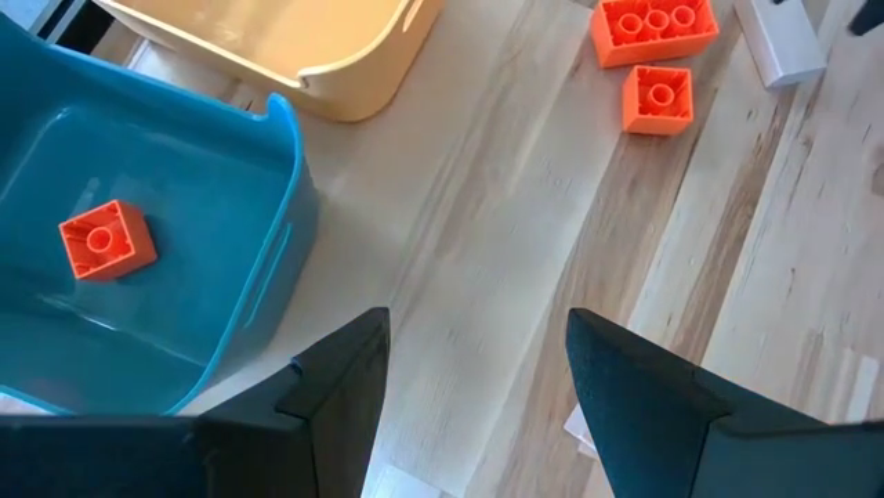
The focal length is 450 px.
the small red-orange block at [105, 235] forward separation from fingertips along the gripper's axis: 129mm
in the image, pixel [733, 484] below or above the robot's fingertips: below
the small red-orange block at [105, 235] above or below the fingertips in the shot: above
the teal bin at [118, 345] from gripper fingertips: 228mm
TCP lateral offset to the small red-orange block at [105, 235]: 193mm left
